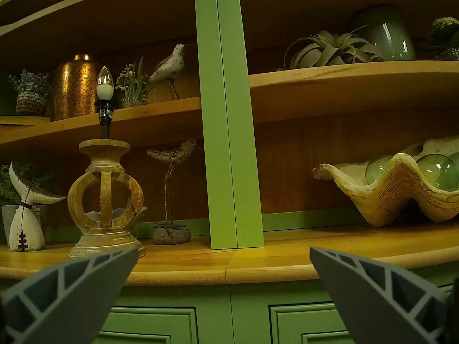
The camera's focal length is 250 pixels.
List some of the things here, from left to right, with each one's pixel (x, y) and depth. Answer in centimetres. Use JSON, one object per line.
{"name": "white whale tail figurine", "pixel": [26, 234], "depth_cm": 58.6}
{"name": "potted cactus", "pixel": [33, 89], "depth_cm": 74.0}
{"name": "copper vase", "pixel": [74, 94], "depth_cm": 68.9}
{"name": "wooden lamp base", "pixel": [108, 230], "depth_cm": 43.5}
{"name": "potted green plant", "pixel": [132, 84], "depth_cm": 67.4}
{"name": "bird figurine", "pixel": [167, 233], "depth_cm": 60.1}
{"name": "bird figurine", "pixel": [171, 67], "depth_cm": 69.0}
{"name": "air plant", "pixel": [325, 48], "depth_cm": 55.1}
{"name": "green glass ball", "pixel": [377, 167], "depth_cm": 56.4}
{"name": "green ceramic vase", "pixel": [384, 27], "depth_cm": 57.4}
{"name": "green glass ball", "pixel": [440, 171], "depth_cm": 48.6}

